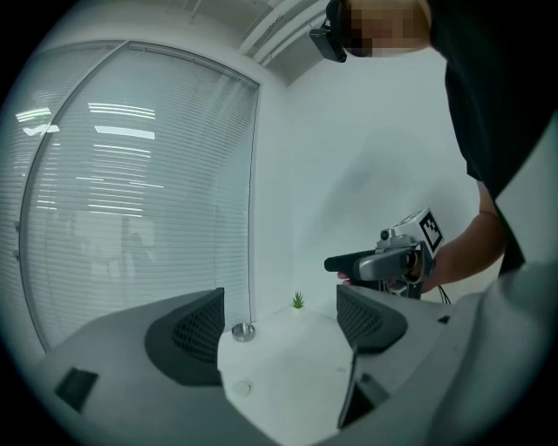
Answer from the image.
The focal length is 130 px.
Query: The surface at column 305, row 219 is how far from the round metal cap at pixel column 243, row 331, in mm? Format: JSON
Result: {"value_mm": 657}
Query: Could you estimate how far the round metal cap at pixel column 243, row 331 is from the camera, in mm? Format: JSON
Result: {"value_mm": 480}
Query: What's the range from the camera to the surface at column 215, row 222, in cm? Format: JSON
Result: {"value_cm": 54.0}
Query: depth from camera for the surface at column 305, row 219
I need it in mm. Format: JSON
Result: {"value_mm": 753}
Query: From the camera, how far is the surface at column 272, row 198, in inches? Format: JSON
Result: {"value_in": 29.1}
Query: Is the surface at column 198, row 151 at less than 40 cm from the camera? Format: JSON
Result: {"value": false}
